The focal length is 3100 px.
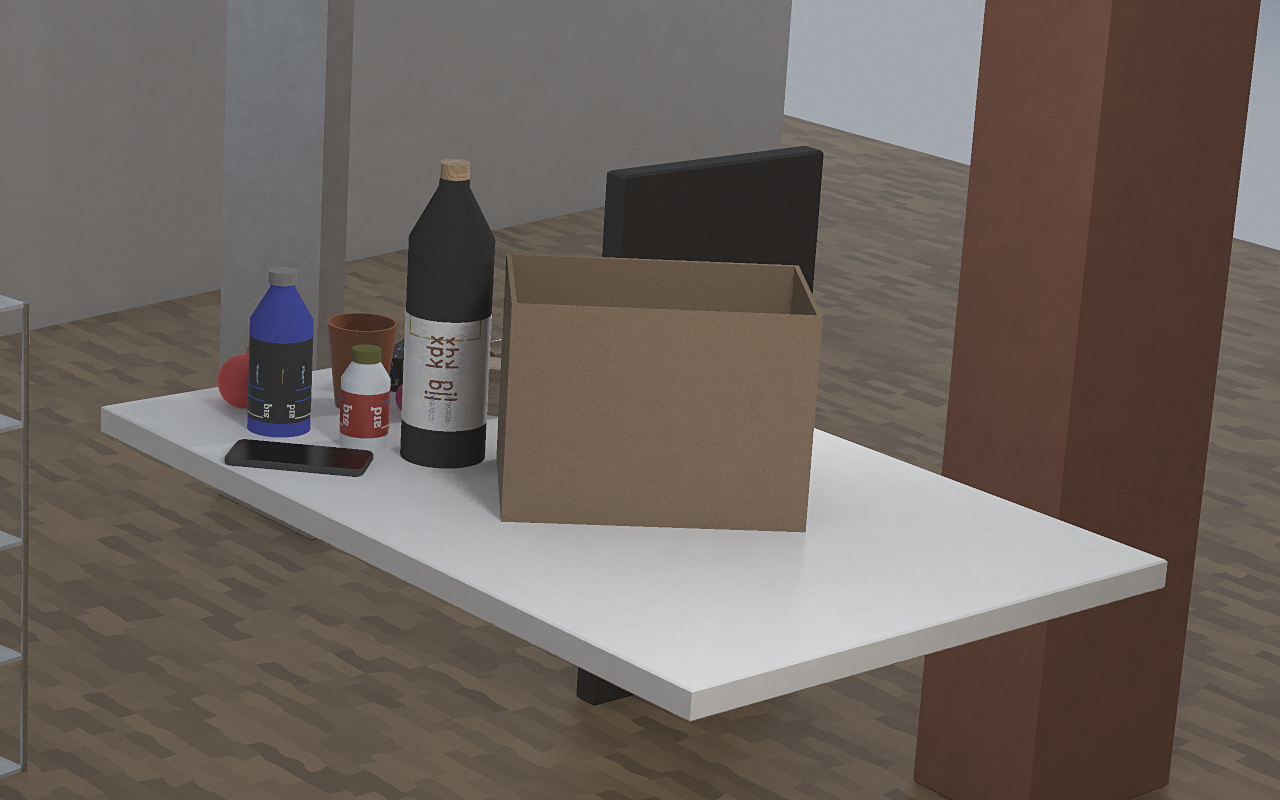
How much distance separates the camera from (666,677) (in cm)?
266.4

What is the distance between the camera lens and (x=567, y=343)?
298.1 cm

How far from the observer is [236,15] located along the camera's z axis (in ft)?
17.524

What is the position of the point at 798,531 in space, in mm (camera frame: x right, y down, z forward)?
(156, 129, 3053)

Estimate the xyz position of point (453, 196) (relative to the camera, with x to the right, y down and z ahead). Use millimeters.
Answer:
(-188, -205, 3122)

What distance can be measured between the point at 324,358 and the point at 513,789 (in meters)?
1.137

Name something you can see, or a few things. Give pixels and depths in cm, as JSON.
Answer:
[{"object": "phone", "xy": [299, 457], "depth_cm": 315.8}]

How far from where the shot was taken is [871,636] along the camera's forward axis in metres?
2.788

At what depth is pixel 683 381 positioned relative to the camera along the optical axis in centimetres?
300.0

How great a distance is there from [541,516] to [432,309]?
0.839 ft

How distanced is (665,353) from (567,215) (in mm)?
4910

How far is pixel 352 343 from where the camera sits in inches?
130.52

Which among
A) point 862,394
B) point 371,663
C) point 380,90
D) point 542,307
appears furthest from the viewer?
point 380,90

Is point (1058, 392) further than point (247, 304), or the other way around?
point (247, 304)

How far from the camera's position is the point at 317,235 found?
5.253m

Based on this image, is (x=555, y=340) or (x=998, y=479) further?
(x=998, y=479)

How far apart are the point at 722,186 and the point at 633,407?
168.6cm

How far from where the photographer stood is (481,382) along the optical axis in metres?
3.174
